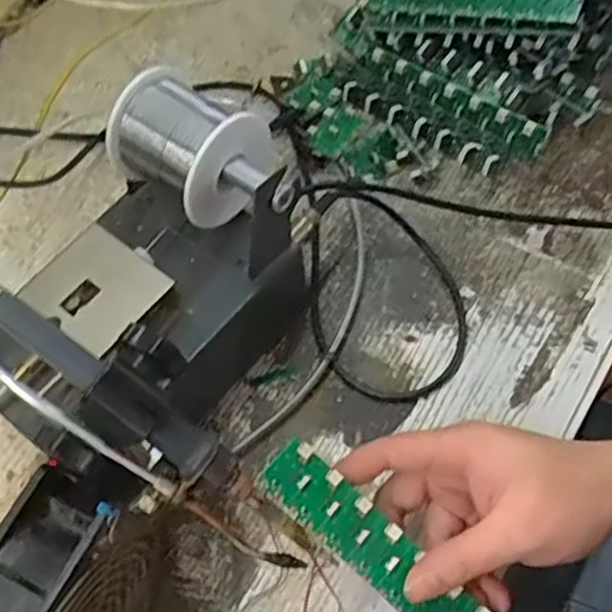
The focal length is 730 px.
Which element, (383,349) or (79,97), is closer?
(383,349)

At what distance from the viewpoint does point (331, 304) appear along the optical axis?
18.68 inches

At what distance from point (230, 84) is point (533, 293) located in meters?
0.271

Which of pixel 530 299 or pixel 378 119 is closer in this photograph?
pixel 530 299

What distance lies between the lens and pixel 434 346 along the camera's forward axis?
0.456 m

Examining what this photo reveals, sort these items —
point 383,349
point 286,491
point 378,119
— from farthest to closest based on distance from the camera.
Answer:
point 378,119, point 383,349, point 286,491

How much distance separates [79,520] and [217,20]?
43.8 centimetres

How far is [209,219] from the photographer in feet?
1.306

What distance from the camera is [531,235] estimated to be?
1.592 ft

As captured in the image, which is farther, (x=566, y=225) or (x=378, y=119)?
(x=378, y=119)

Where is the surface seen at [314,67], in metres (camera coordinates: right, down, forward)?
(0.006, -0.175, 0.561)

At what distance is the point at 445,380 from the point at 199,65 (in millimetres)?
326

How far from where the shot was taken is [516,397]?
436 mm

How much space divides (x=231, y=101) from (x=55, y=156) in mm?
137

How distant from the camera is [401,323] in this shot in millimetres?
465

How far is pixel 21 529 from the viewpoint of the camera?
30.6 cm

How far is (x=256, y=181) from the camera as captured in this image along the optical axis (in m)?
0.384

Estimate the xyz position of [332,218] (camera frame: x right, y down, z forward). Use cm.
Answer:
(1.8, -6.0, 51.4)

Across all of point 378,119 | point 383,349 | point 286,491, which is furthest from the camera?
point 378,119

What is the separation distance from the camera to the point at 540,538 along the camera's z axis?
12.90 inches

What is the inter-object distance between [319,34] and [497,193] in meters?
0.196

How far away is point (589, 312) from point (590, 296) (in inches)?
0.55

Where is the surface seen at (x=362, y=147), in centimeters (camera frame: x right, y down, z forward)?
(3.8, -10.7, 51.2)
